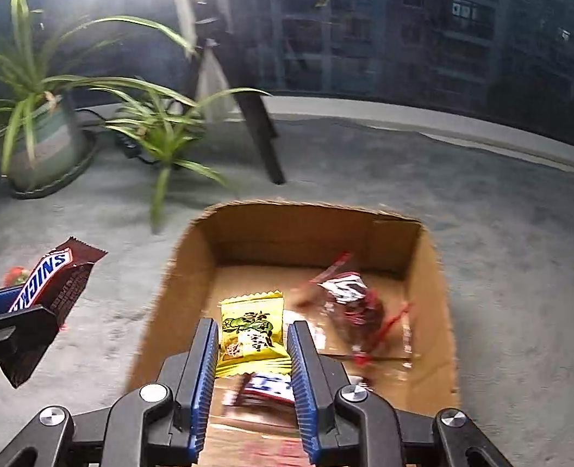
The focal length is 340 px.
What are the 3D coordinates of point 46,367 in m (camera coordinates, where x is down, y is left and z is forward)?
(0.112, 0.198, 0.210)

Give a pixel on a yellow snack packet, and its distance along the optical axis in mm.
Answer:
(251, 332), 127 mm

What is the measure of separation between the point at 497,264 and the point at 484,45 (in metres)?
0.297

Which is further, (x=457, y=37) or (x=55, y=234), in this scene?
(x=457, y=37)

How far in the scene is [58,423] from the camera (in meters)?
0.056

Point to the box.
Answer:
[187,259]

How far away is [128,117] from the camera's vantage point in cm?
28.9

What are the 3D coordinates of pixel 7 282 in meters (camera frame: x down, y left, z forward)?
(0.047, 0.275, 0.245)

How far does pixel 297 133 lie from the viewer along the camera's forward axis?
42.2 cm

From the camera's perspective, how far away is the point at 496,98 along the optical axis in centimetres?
39.5

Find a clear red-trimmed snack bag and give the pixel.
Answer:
(355, 306)

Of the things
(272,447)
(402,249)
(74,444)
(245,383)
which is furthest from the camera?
(402,249)

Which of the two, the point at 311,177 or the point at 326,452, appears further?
the point at 311,177

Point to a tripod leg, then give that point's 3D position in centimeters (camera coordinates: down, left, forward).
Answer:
(260, 140), at (-9.4, 2.6, 32.8)

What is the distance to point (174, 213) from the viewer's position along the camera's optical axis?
1.079 ft

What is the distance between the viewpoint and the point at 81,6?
1.136 feet

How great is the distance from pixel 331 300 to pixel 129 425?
0.568 feet

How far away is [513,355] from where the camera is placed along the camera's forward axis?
0.215 m

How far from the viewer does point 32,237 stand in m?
0.313

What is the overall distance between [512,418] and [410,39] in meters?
0.429

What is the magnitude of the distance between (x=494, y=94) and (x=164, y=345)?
1.682 feet
